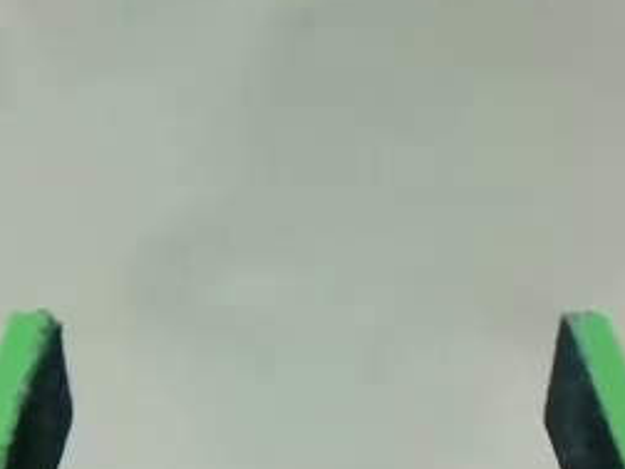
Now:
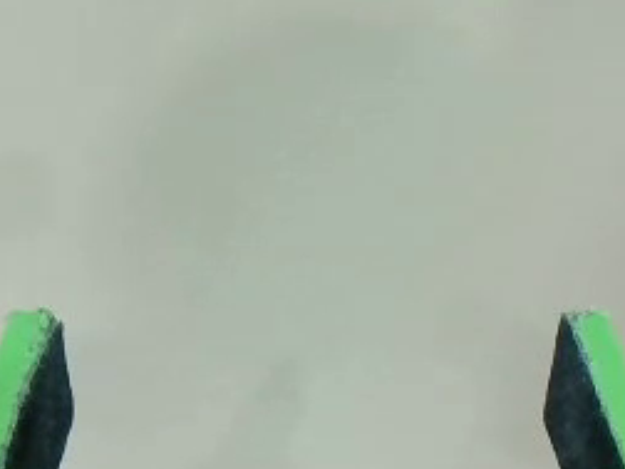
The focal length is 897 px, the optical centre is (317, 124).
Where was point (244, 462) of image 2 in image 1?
out of view
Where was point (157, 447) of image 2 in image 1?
out of view
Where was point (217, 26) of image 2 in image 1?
[378, 408]
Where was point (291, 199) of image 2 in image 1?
out of view
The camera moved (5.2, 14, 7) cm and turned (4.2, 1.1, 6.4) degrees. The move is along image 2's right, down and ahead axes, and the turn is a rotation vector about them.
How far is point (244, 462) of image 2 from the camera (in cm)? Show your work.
Match in image 1: out of view, so can't triangulate
Depth ~ 26.9 cm
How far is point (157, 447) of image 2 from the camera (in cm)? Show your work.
Match in image 1: out of view, so can't triangulate
Depth ~ 26.2 cm
